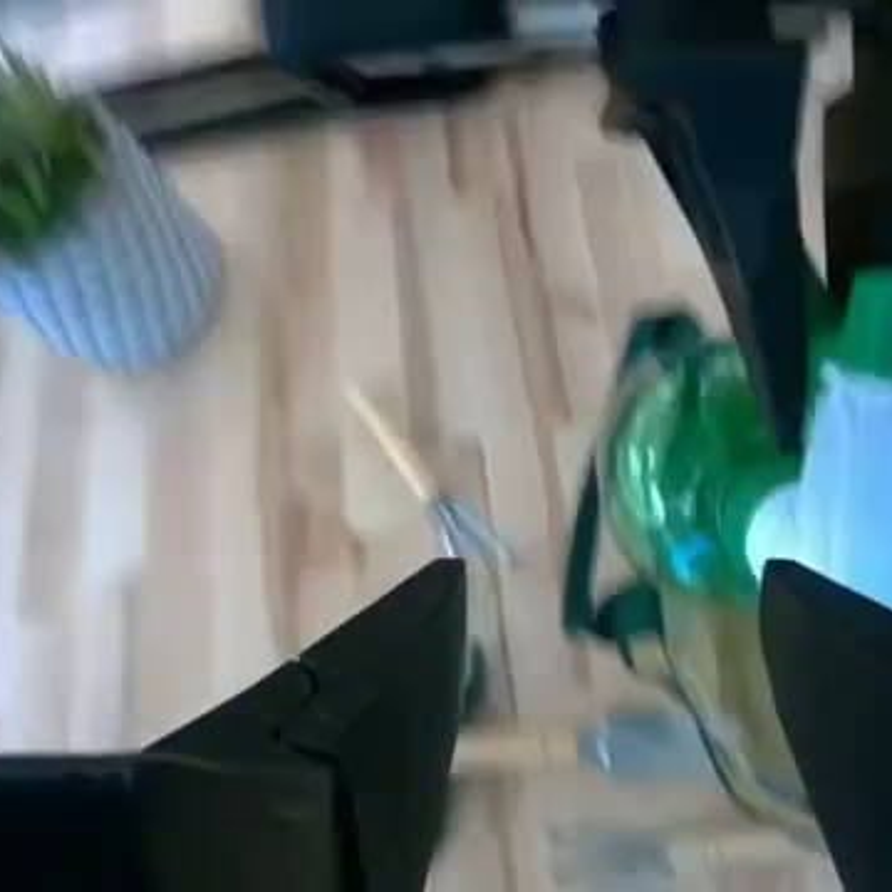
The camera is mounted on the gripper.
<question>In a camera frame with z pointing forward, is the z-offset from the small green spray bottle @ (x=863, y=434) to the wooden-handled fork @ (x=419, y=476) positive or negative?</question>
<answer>positive</answer>
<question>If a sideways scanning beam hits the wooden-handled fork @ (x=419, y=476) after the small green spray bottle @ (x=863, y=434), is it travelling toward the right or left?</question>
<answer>left</answer>
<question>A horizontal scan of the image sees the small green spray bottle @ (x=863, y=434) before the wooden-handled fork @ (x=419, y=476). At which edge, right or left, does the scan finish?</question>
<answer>left</answer>
